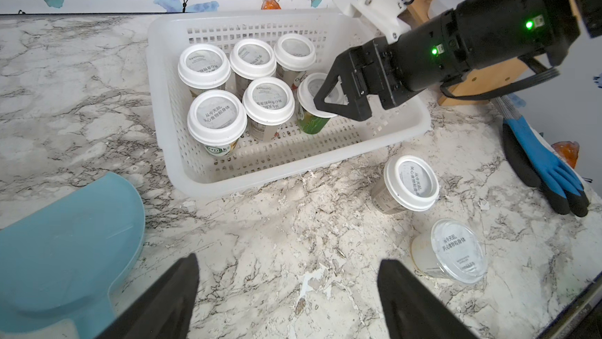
The blue dustpan, relative to the gripper: left side or right side?
left
The blue dustpan: how far in front of the fingers, along the direction the hand points in meters? Just the number.
0.10
How far must you still advance to be level with the white perforated basket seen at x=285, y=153 in meters? Just the number.
0.26
